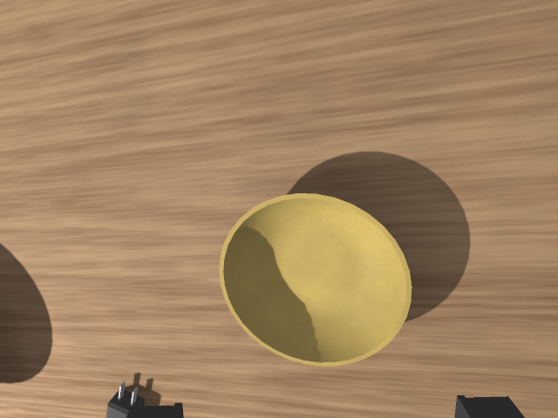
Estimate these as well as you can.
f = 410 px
### Identify the one closer to the camera: the charger at x=123, y=402 or the bowl at x=315, y=279.
It looks like the bowl is nearer.

### Say the depth of the point at x=450, y=27.
Maybe 22.0 cm.

### Who's farther from the camera here, the point at x=222, y=93 or the point at x=358, y=0?
Looks like the point at x=222, y=93.

### How much more remote from the camera is the point at x=481, y=259 than the point at x=516, y=96?
3.4 cm.

### Looking at this photo, what's the depth of the point at x=545, y=271?
About 25.0 cm.

### Say the depth of the point at x=209, y=101.
Maybe 26.8 cm.

